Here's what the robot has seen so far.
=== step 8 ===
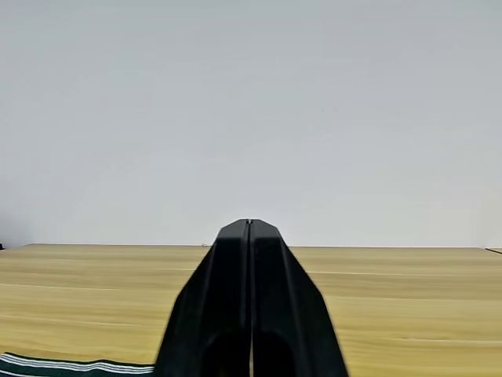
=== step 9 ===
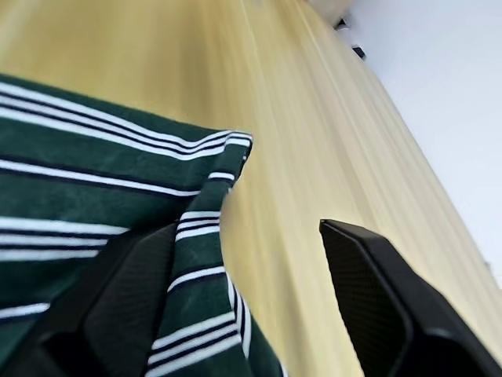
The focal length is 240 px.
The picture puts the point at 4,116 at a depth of 0.08 m.
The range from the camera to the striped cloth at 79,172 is 0.08 m.
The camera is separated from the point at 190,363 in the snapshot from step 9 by 0.07 m.
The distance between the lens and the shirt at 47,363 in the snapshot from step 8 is 0.26 m.
